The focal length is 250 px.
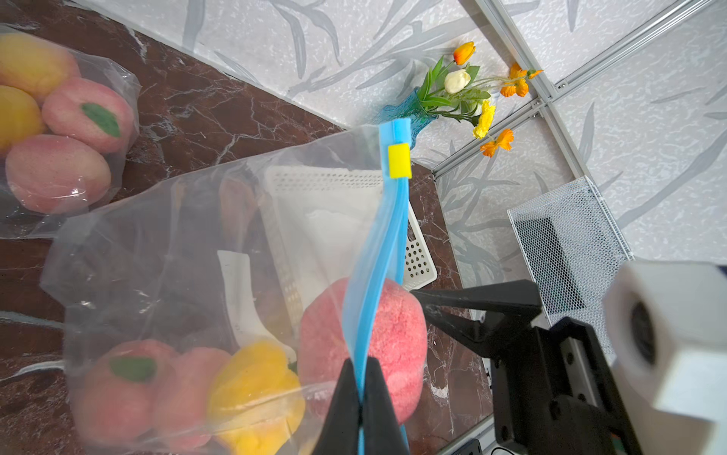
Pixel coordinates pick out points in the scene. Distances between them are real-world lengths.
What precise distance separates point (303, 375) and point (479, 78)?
30.61 inches

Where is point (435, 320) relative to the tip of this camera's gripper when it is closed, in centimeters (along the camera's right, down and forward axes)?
(5.2, 1.2, 8.6)

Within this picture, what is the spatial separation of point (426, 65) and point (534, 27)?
242 millimetres

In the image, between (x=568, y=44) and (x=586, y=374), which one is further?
(x=568, y=44)

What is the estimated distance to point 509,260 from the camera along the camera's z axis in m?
0.781

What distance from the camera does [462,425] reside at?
0.573 m

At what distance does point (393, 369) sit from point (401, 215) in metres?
0.065

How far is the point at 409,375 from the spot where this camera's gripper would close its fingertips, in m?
0.034

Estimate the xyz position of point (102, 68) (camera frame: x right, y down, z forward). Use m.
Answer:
(-0.313, -0.178, 0.306)

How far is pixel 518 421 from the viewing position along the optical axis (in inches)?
5.80

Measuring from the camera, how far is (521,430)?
144 millimetres

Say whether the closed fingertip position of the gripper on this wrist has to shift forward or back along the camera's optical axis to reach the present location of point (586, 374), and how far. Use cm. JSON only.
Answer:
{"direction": "forward", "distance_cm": 3.5}

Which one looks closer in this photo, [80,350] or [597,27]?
[80,350]

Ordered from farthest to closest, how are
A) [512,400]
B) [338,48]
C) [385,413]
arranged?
[338,48]
[512,400]
[385,413]

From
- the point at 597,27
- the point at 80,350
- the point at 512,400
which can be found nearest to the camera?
the point at 512,400

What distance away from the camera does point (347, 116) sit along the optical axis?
0.698 m

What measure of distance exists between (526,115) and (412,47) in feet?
1.441

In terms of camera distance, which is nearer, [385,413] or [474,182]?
[385,413]

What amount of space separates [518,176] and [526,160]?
0.163 feet

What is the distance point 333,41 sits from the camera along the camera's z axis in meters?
0.529

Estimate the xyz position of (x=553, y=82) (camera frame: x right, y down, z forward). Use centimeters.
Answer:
(53.7, -37.9, 71.5)

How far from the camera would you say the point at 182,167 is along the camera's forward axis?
39.1 centimetres

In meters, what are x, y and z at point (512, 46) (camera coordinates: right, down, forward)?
(0.336, -0.374, 0.567)

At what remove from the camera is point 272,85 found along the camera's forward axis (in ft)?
1.904

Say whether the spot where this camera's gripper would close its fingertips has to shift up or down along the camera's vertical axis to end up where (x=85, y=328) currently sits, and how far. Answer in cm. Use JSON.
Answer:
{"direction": "down", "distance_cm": 5.0}

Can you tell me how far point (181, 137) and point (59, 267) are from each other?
0.224 metres

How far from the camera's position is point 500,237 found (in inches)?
31.93
